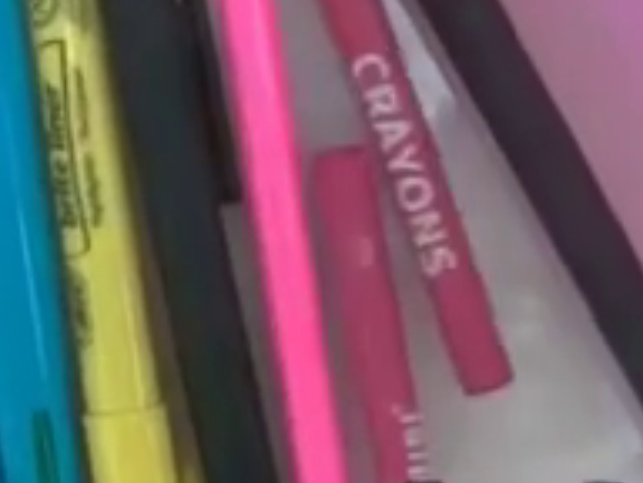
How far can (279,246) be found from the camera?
0.493 feet

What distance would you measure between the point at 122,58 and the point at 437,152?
0.045m

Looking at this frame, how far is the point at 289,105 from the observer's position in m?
0.151

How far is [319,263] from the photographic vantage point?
157mm

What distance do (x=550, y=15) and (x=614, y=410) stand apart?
0.060 meters

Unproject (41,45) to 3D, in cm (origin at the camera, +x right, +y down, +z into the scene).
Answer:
(-3.6, -2.5, 14.7)

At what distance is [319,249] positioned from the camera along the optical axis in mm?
157

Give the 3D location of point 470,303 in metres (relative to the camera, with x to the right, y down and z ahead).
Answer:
(0.022, 0.009, 0.154)

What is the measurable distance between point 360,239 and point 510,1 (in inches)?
1.58

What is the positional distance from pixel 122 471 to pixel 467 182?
6.4cm

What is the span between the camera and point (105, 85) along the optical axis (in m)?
0.149

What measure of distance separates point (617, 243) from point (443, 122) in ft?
0.101

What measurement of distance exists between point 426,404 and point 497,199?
0.032m

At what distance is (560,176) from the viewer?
15.4cm

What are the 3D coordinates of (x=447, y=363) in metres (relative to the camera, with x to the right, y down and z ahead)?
(0.019, 0.018, 0.161)

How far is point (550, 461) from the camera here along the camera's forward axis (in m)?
0.163

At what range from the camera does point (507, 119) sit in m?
0.154

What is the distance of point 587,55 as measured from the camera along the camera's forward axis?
0.154 m
